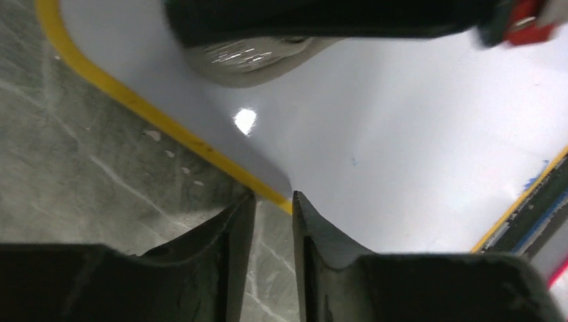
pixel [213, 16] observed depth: 0.08m
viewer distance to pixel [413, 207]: 0.21m
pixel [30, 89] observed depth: 0.10m
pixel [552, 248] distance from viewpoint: 0.37m
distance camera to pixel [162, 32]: 0.10m
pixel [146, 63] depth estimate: 0.11m
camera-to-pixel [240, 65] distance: 0.11m
